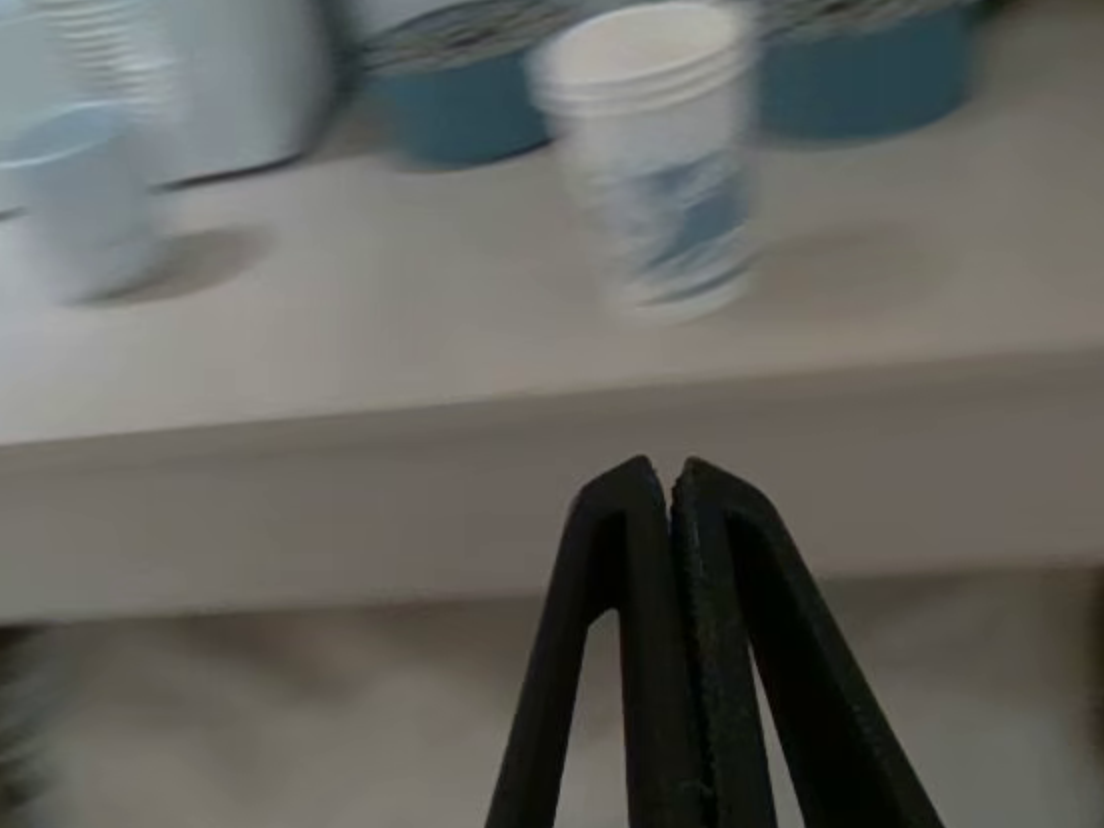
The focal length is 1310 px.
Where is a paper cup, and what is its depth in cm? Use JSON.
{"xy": [641, 83], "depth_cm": 43.6}
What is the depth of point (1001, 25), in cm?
66.7
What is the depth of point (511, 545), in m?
0.540
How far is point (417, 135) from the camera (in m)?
0.668
